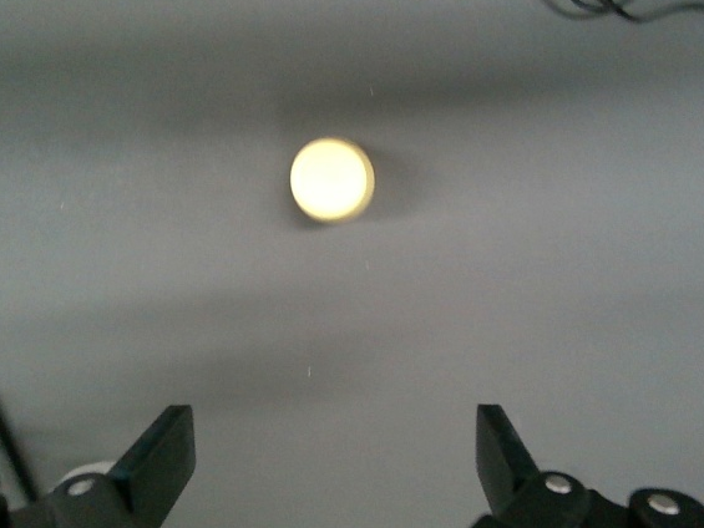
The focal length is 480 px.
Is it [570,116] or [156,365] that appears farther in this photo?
[156,365]

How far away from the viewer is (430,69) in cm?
43.2

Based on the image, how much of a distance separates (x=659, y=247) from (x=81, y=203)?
55.3 centimetres

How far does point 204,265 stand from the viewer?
460 millimetres

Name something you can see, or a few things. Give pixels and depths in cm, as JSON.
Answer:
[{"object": "yellow cup", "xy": [332, 178], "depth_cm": 36.0}]

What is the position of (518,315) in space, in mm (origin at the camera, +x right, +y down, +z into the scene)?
(163, 50, 470)

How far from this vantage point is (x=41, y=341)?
47.1 cm

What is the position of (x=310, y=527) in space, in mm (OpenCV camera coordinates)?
(-43, 274, 506)

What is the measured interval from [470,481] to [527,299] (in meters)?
0.198

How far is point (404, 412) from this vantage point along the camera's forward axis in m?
0.486

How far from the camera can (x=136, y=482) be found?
11.7 cm

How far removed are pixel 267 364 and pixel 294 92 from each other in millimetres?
259

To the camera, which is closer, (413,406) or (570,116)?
(570,116)

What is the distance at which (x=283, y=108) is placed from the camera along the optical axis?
0.436 meters

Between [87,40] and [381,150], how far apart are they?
0.281 m

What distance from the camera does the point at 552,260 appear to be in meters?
0.462

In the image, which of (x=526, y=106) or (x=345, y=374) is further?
(x=345, y=374)

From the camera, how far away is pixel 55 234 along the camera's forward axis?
45.3 centimetres
